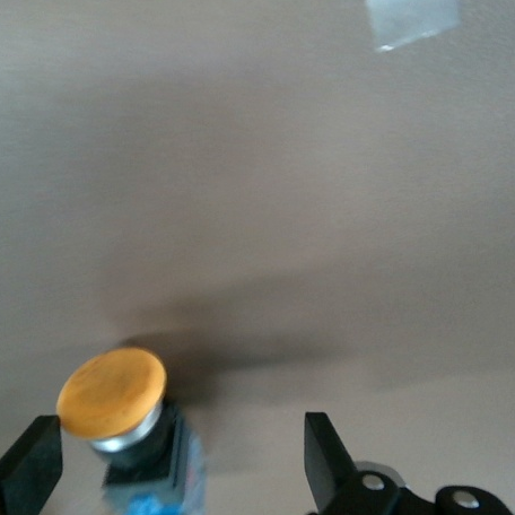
| the yellow-capped button located at <107, 396> breadth | 4.0 cm |
